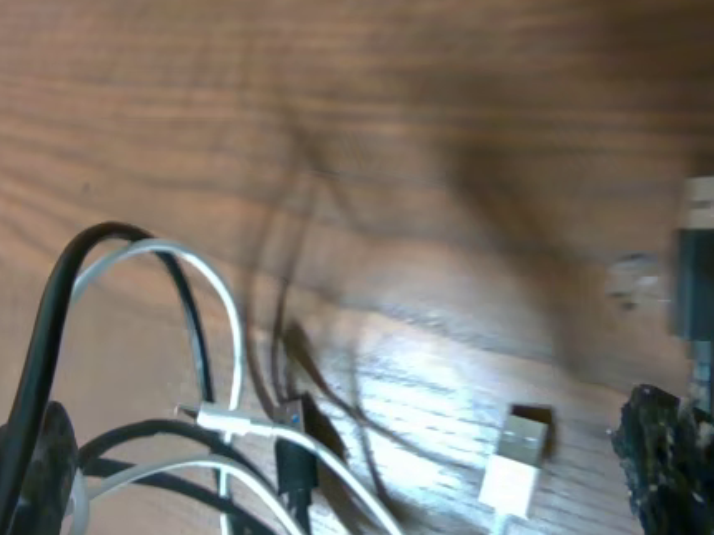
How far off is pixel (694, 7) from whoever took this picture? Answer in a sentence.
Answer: It's 13.3cm away.
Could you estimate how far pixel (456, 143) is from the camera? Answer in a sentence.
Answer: I'd say 16.1cm.
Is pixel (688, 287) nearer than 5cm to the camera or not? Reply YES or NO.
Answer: NO
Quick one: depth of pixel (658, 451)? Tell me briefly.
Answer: Depth: 8.6cm.
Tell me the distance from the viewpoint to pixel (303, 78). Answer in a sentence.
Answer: The camera is 18.0cm from pixel (303, 78).
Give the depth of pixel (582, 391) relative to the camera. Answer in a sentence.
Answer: That's 15.3cm.
